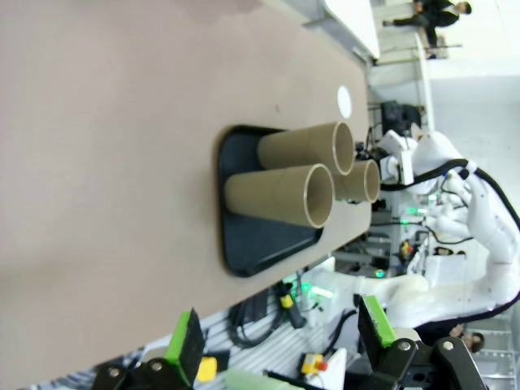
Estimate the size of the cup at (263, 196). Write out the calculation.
Real size ≈ 16.6 cm
Edge pixels: (225, 196), (333, 196)
Size in pixels = 333 − 225 = 108 px
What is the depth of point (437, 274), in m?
1.996
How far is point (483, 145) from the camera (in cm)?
352.0
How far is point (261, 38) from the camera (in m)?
0.537
